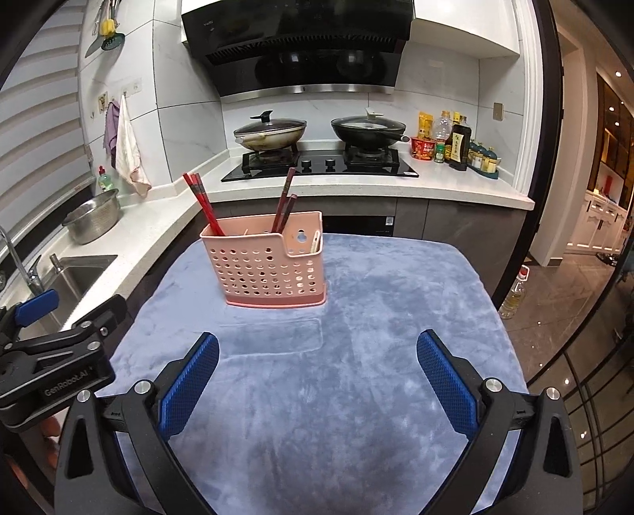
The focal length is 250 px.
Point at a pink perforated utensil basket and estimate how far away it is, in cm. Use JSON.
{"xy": [260, 269], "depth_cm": 36.9}
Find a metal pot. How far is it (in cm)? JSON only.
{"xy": [265, 134], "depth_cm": 83.9}
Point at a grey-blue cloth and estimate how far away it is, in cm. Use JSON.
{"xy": [317, 412], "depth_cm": 26.5}
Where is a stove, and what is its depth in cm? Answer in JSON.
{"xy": [348, 161], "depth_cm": 94.2}
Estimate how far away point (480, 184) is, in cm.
81.3
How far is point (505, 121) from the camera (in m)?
0.766
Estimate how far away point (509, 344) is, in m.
0.301
